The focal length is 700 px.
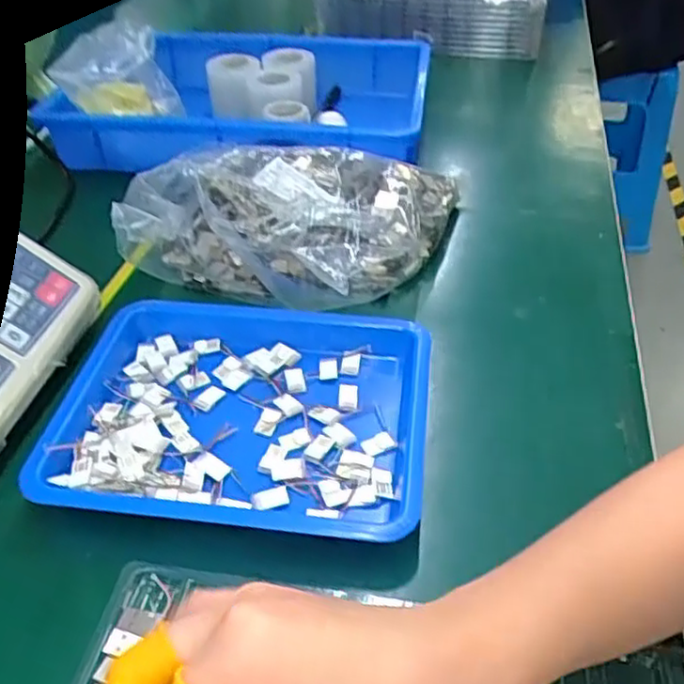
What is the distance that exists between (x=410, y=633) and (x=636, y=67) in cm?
181.9

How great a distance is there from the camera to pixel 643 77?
5.524ft

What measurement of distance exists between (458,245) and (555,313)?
0.386 ft

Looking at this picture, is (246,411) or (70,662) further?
(246,411)

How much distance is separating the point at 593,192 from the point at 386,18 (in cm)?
46.8

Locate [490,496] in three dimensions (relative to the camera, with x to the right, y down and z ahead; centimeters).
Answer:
(8.8, 9.1, 41.1)

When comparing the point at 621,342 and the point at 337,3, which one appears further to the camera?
the point at 337,3

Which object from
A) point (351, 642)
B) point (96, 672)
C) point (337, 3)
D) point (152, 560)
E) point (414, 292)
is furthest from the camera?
point (337, 3)

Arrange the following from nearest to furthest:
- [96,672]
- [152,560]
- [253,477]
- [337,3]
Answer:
[96,672] → [152,560] → [253,477] → [337,3]

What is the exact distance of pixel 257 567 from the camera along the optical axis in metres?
0.354

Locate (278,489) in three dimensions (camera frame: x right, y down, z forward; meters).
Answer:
(-0.036, 0.083, 0.391)

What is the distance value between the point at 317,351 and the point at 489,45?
2.075ft

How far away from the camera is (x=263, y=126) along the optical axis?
2.055 feet

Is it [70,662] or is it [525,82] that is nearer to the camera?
[70,662]

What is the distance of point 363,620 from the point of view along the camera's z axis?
0.741ft

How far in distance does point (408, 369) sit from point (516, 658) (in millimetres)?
240

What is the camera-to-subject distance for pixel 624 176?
6.762 ft

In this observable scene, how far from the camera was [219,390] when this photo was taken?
45.1 cm

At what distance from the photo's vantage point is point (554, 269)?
1.820 ft

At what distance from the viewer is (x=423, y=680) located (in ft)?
0.711

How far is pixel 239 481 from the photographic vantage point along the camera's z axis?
399 mm

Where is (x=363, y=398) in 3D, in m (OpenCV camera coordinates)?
(0.014, 0.036, 0.445)

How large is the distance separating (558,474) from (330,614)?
9.26 inches
